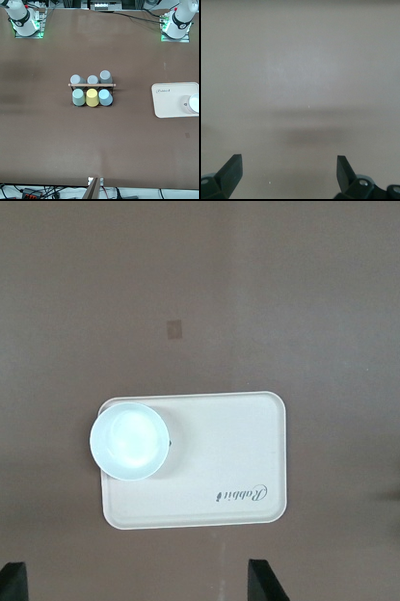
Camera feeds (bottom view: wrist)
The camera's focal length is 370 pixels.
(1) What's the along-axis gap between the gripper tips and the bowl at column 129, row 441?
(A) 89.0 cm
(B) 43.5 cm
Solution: (B) 43.5 cm
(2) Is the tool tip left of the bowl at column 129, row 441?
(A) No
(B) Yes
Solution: (A) No
